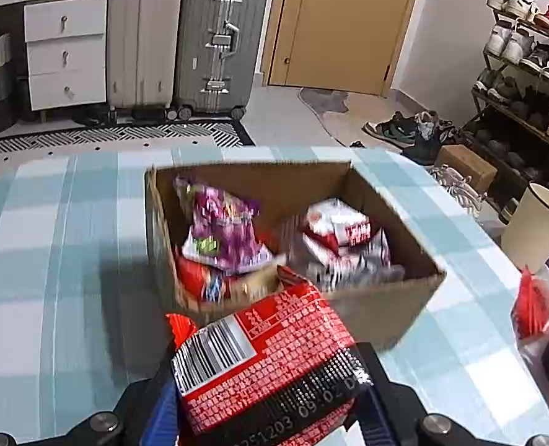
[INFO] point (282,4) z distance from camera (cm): 201
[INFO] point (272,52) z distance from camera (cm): 220
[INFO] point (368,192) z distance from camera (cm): 35
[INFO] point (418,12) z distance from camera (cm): 235
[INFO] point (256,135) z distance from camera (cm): 167
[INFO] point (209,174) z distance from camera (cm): 33
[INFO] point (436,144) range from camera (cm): 188
